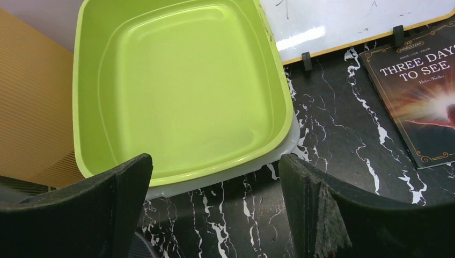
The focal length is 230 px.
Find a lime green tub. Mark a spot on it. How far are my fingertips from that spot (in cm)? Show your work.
Where the fingertips would meet: at (214, 158), depth ≈ 14.9 cm
Lime green tub: at (182, 97), depth ≈ 39.0 cm
Forward = object depth − fingertip depth = 39.0 − 14.9 = 24.1 cm
Right of the fingertips ≈ -6.7 cm
Down from the fingertips ≈ -7.5 cm
Total distance = √(forward² + right² + down²) = √(24.1² + (-6.7)² + (-7.5)²) = 26.1 cm
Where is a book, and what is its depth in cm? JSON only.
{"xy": [411, 69], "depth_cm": 36.6}
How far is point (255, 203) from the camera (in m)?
0.379
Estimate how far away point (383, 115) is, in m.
0.365
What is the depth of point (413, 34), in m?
0.383
